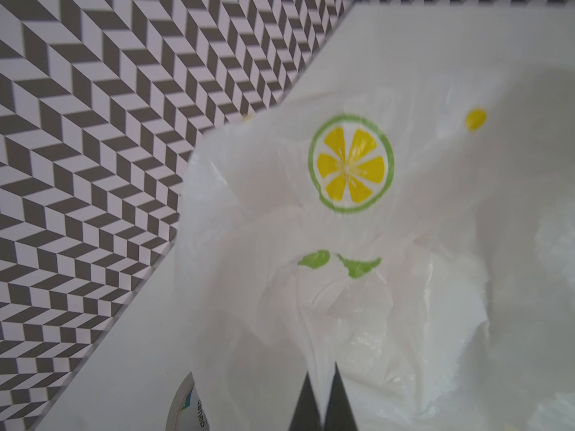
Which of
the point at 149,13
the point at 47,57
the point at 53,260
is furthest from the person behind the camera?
the point at 53,260

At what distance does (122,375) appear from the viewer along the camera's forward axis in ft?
1.178

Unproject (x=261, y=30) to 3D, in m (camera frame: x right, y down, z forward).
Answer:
(-0.038, -0.279, 0.415)

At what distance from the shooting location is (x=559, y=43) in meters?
0.266

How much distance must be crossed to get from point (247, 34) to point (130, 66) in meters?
0.176

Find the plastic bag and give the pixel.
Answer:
(393,261)

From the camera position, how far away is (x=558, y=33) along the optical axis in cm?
27.4

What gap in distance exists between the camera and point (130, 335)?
1.254ft

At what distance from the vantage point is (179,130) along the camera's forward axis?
0.392 meters

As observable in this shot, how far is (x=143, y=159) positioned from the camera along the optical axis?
377 millimetres

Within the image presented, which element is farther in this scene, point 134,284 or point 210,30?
point 134,284

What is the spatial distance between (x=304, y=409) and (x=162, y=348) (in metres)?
0.356

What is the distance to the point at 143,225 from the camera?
0.411 meters

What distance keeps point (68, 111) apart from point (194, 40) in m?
0.176

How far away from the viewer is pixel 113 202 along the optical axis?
373 millimetres

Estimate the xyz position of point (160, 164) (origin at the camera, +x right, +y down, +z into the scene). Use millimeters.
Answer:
(-190, -70, 394)

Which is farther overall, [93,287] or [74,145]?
[93,287]

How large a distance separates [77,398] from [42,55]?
16.91 inches
